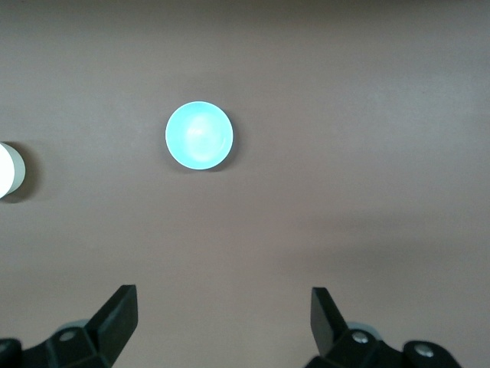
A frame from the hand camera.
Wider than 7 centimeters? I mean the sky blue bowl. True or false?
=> True.
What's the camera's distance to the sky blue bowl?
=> 56 centimeters.
